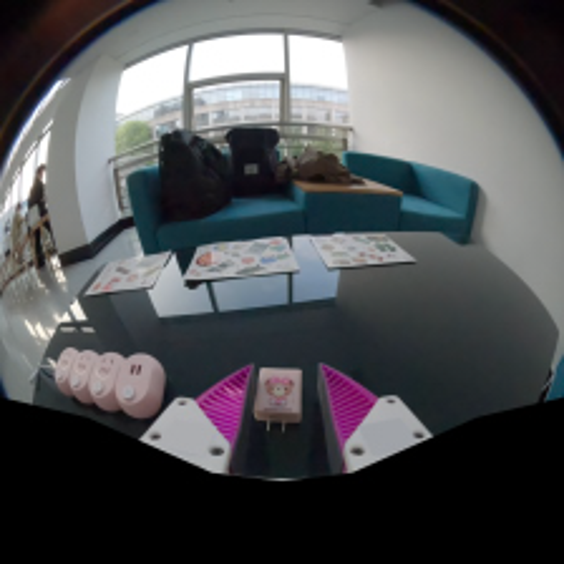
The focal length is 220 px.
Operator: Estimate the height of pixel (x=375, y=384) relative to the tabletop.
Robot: roughly 0.0 cm
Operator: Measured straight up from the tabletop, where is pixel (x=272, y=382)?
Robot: roughly 2.8 cm
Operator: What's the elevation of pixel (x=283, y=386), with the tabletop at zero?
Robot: roughly 2.8 cm
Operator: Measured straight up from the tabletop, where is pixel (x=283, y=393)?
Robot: roughly 2.8 cm
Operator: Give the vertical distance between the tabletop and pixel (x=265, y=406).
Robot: roughly 2.8 cm
